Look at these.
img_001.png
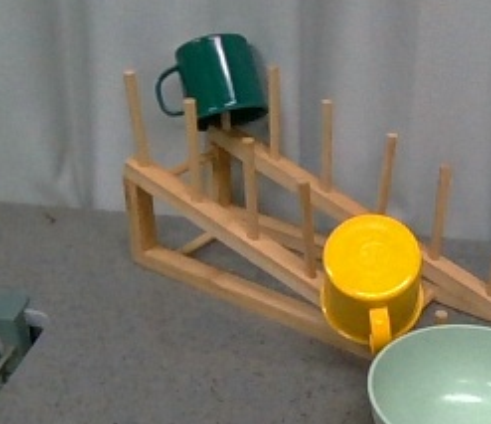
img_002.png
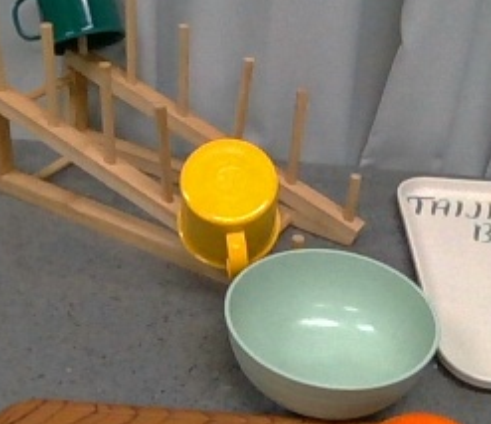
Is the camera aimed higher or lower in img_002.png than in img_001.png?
Lower

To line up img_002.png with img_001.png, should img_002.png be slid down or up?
Down

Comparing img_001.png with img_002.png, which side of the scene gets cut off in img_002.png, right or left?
Left

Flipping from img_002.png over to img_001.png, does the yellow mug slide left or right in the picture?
Right

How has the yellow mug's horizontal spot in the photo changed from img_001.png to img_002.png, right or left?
Left

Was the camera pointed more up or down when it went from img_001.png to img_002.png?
Down

